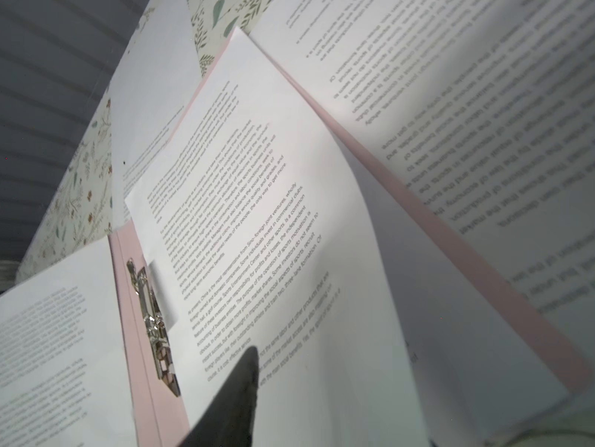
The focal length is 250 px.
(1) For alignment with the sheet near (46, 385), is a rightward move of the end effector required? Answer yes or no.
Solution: no
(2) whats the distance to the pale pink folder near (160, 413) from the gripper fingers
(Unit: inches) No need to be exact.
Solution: 7 in
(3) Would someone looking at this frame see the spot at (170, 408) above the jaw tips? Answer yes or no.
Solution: no
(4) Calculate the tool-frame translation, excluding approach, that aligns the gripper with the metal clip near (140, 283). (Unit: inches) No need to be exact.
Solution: left: 6 in / down: 3 in
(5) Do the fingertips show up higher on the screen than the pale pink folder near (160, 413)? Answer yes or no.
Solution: yes
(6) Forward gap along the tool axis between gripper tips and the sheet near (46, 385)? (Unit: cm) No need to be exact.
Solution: 10 cm
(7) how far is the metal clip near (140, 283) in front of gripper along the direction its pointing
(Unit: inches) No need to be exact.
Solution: 5 in
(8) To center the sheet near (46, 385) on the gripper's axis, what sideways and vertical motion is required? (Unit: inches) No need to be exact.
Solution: left: 10 in / down: 7 in
